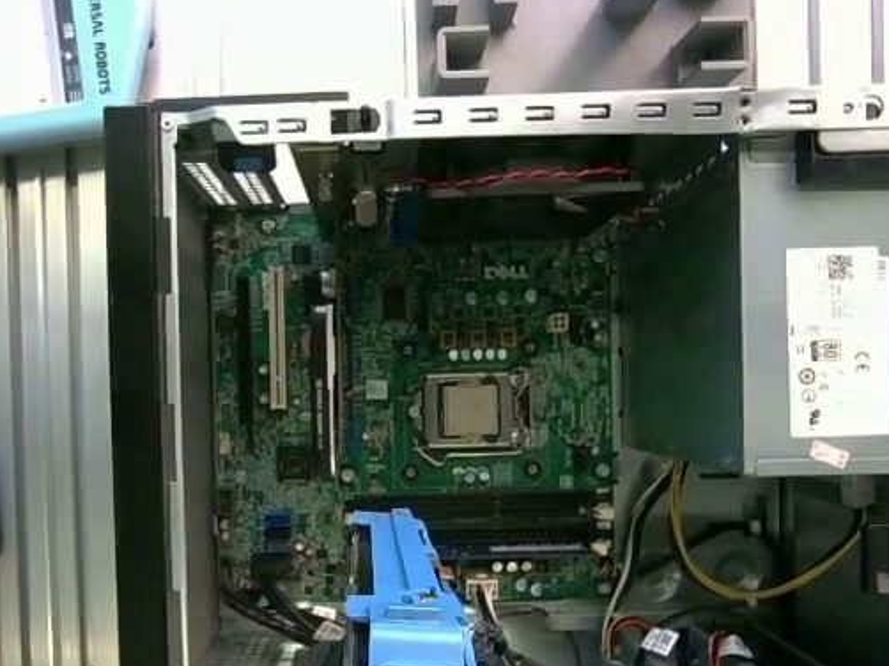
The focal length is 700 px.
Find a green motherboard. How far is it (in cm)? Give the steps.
Pixel: (429, 379)
Edge pixels: (215, 404), (611, 404)
Apparent span = 611 - 215 = 396 px
Real span ~ 24.4 cm
Depth = focal length * real span / apparent span = 700 * 24.4 / 396 = 43.1 cm
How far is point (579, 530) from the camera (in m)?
0.42
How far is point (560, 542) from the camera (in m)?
0.42
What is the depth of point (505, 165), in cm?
28.9
